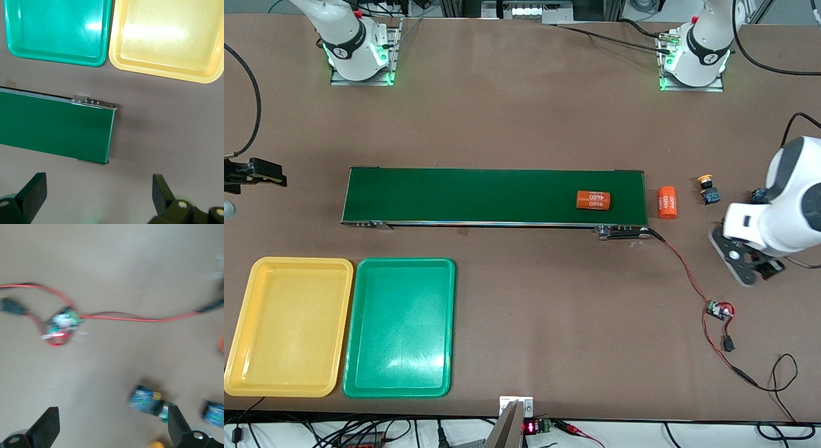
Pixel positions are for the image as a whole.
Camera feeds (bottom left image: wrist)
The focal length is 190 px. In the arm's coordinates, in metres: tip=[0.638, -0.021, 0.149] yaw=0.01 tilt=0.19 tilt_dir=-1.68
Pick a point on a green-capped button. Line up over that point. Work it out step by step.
Green-capped button: at (148, 401)
Going straight down, the gripper lands at: (122, 351)
Error right in the picture ~ 0.044 m
Error up in the picture ~ -0.079 m
Picture right, in the arm's axes = (cos(yaw), sin(yaw)) = (cos(0.01), sin(0.01)) = (1.000, 0.010)
Picture up, in the arm's axes = (-sin(yaw), cos(yaw)) = (-0.010, 1.000)
Move = error right * picture right + error up * picture up = 0.044 * (1.000, 0.010) + (-0.079) * (-0.010, 1.000) = (0.045, -0.079) m
Target = tip + move = (0.638, -0.021) + (0.045, -0.079) = (0.683, -0.100) m
Length of the move = sqrt(0.045**2 + (-0.079)**2) = 0.091 m
Lined up to begin with (within 0.02 m)? 0.091 >= 0.02, so no
